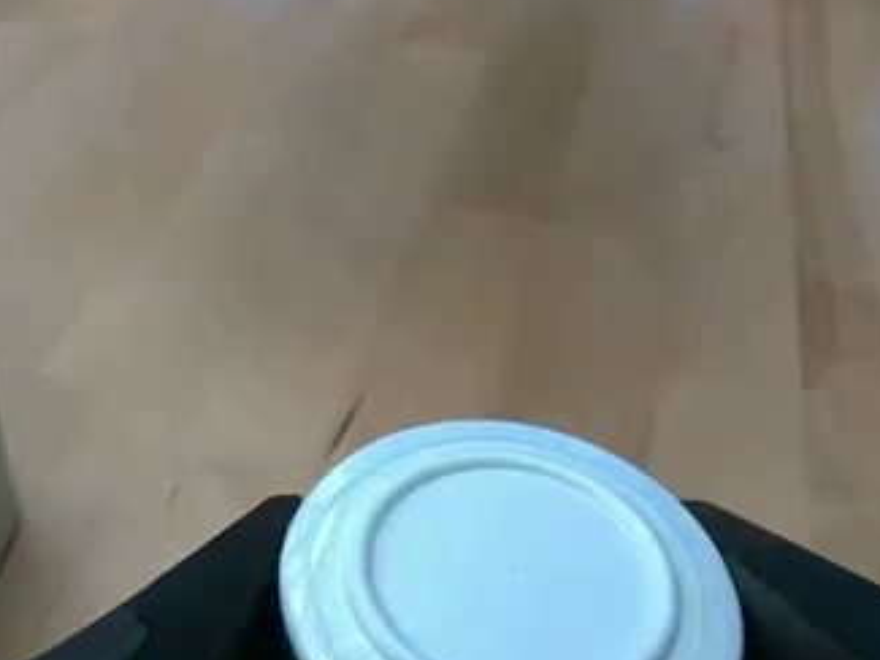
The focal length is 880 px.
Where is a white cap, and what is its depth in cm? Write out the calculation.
Pixel: (513, 599)
Edges: (282, 608), (737, 608)
Span in the image = 737 - 282 = 455 px
Actual span: about 4.3 cm
Distance = focal length * actual span / span in the image = 880 * 4.3 / 455 = 8.3 cm
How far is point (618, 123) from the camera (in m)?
0.396
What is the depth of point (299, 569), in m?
0.084
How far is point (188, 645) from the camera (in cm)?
6.9
